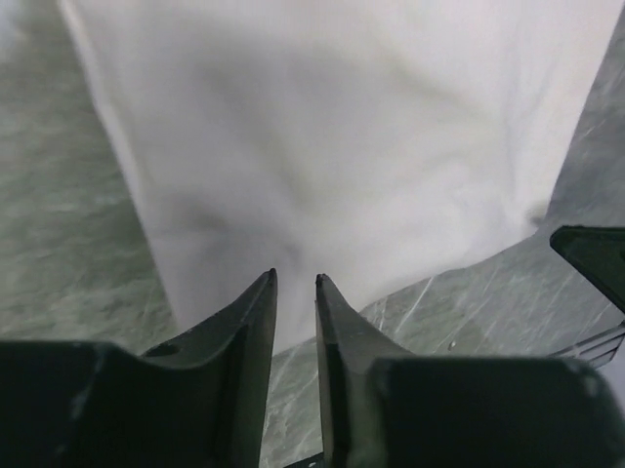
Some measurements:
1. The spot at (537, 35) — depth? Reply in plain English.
It's about 0.194 meters away.
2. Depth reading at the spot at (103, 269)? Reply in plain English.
Roughly 0.154 meters.
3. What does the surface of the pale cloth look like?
It is plain, with soft folds and wrinkles.
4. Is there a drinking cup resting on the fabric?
No, there is no cup.
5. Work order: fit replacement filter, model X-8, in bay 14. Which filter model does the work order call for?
The work order calls for filter model X-8.
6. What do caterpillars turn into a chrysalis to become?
They become butterflies.
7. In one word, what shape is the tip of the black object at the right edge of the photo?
Pointed
